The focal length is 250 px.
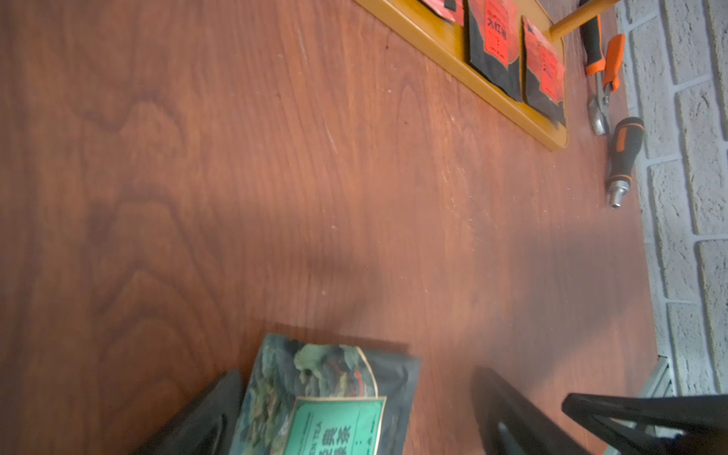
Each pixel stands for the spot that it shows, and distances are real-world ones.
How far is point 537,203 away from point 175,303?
0.984 feet

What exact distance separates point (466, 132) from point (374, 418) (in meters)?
0.188

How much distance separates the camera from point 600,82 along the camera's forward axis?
36.7 cm

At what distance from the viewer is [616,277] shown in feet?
1.249

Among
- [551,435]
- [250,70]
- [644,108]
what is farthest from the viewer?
[644,108]

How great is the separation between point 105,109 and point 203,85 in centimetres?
3.3

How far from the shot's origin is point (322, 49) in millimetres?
134

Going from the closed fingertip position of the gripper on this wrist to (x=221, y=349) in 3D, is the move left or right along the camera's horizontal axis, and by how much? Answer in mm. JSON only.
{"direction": "left", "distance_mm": 53}

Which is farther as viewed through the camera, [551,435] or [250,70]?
[250,70]

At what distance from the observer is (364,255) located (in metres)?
0.138

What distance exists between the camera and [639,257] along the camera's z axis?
463 mm

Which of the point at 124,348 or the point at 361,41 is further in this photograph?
the point at 361,41

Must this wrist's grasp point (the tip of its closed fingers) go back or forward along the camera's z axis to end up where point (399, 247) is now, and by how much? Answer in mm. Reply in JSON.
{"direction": "forward", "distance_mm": 57}

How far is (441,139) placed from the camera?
7.12 inches

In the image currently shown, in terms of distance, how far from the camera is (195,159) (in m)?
0.100

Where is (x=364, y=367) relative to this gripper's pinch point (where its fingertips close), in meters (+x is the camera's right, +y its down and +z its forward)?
(0.002, 0.000, 0.009)

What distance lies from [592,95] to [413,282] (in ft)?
1.429

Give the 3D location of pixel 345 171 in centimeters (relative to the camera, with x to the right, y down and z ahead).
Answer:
(-0.7, -3.1, 13.6)

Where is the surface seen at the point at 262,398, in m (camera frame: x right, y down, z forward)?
(-0.034, 0.055, 0.092)

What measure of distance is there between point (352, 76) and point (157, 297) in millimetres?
135

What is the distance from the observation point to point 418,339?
154mm

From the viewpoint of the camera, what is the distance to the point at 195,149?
0.100 meters

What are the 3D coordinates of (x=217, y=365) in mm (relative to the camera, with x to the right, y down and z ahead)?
(-54, 47, 98)

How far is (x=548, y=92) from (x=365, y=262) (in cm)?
25.5

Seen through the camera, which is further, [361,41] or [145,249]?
[361,41]

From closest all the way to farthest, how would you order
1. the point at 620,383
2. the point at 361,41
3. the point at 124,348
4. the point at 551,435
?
the point at 551,435, the point at 124,348, the point at 361,41, the point at 620,383

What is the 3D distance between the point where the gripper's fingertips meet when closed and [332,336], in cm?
3.2
